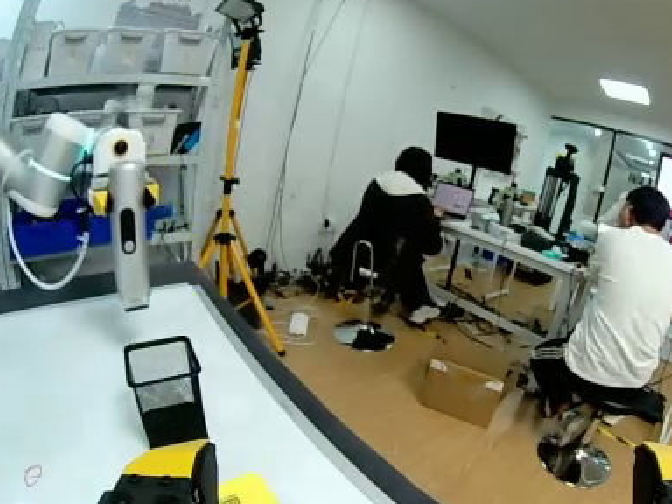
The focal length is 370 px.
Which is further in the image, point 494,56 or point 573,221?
point 573,221

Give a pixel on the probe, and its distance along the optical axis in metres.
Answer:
[128,237], 0.418 metres

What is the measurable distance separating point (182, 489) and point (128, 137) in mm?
536

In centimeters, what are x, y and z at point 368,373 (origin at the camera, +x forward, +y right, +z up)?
(185.8, 15.6, -63.4)

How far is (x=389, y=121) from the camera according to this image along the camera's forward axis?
3259 mm

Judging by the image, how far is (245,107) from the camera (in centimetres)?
249.4

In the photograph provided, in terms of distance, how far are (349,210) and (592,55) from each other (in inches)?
120.87

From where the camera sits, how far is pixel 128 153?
1.546ft

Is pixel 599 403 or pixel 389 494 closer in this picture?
pixel 389 494

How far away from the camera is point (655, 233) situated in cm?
103.7

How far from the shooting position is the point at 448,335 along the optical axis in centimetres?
231.4

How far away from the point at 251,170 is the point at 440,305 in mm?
1715

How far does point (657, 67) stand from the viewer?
7.558ft

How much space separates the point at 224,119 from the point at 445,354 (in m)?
2.055

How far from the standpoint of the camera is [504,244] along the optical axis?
177.2 centimetres

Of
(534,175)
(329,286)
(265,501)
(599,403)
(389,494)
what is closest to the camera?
(265,501)

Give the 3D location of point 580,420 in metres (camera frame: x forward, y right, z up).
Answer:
(1.177, 0.996, -0.709)

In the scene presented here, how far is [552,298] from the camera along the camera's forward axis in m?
3.242

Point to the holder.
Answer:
(167, 389)
